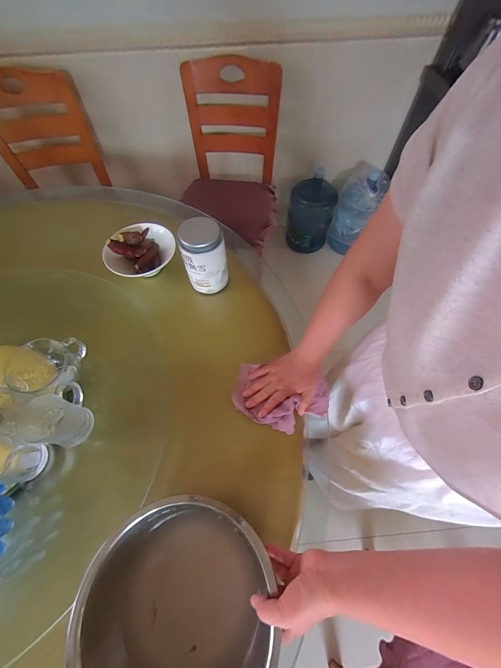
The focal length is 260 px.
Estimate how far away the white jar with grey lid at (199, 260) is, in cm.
63.6
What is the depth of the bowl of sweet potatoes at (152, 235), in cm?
69.1
